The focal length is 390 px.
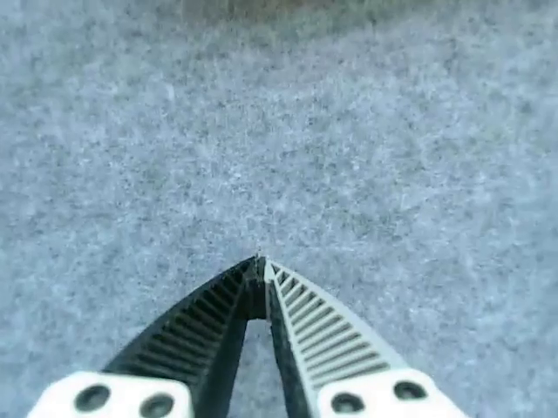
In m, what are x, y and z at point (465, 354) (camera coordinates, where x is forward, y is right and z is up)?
(0.128, 0.060, -0.047)

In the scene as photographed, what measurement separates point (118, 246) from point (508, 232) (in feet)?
0.42

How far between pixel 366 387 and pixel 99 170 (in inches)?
4.23

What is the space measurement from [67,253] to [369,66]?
119 mm

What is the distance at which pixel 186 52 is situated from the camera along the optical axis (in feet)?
0.44

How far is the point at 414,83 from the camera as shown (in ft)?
0.44

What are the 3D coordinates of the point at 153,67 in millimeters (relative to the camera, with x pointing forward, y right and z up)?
(135, -43, 48)

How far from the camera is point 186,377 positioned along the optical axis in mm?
79

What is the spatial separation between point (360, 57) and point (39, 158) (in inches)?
4.48

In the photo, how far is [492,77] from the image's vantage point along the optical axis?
5.27 inches

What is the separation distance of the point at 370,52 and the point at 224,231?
79 mm

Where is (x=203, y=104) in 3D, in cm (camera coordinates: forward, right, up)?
(13.4, -2.6, 3.6)

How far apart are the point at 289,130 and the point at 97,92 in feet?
0.22

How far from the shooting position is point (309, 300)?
10.4cm

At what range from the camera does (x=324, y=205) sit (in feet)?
0.43

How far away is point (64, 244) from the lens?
0.13 m

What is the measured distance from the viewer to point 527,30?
0.443 ft

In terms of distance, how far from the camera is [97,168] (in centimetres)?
13.3
